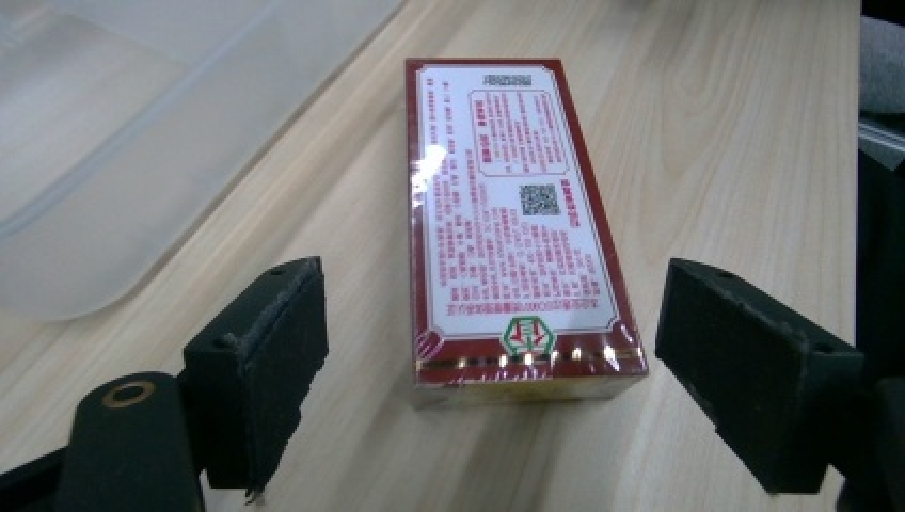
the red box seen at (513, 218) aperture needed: 58 millimetres.
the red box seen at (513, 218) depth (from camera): 136 millimetres.
